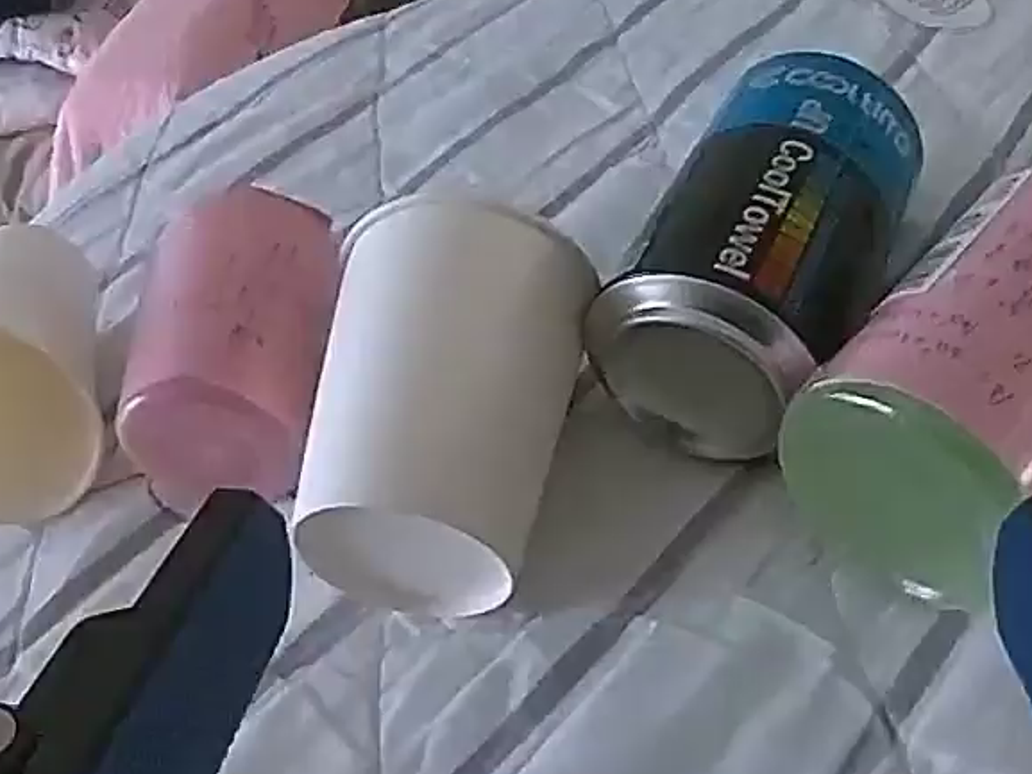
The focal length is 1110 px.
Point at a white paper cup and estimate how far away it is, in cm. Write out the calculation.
Pixel: (462, 301)
Edges: (395, 611), (485, 202)
Apparent span = √((485 − 395)² + (611 − 202)²) = 419 px
Actual span ≈ 10.3 cm
Distance from the camera = focal length × actual span ÷ apparent span = 1110 × 10.3 ÷ 419 = 27.3 cm
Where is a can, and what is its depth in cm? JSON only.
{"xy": [761, 261], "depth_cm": 25.7}
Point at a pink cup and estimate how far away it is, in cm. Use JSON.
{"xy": [244, 277], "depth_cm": 28.7}
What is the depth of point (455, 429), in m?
0.239
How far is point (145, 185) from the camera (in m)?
0.438
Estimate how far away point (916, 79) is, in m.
0.413
